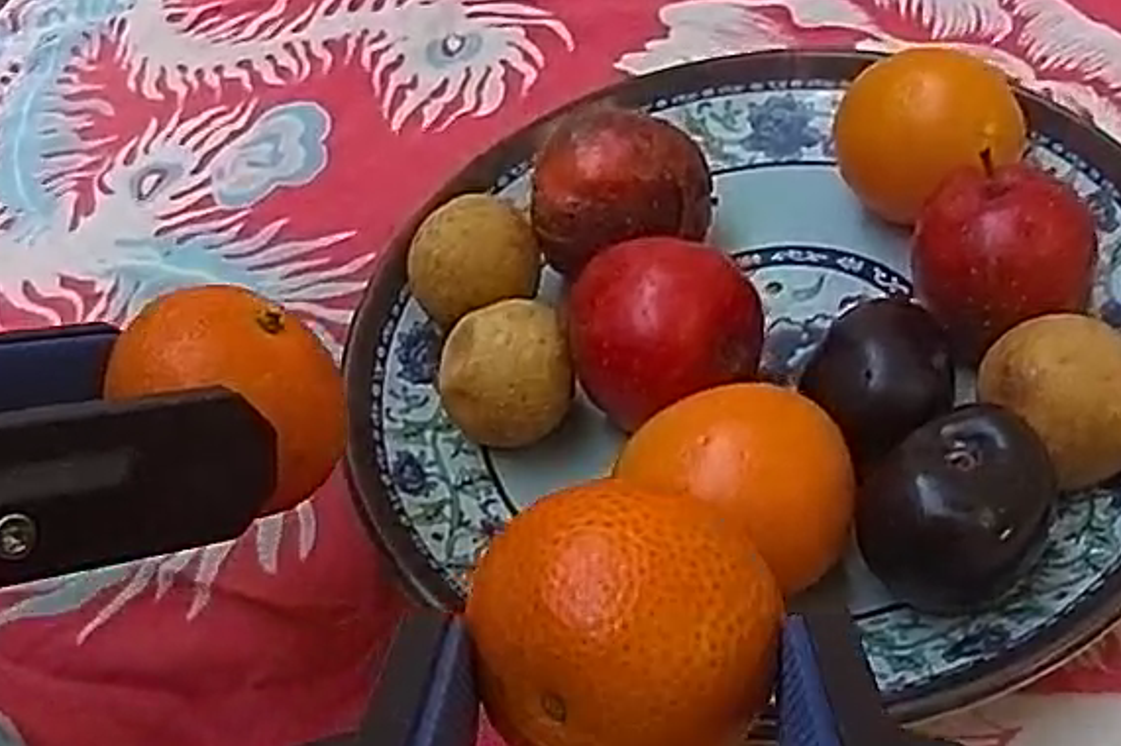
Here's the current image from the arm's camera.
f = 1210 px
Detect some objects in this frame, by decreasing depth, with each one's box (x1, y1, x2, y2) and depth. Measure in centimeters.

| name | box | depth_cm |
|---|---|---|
| dark purple plum | [795, 296, 956, 473] | 17.2 |
| dark purple plum | [856, 404, 1058, 613] | 15.1 |

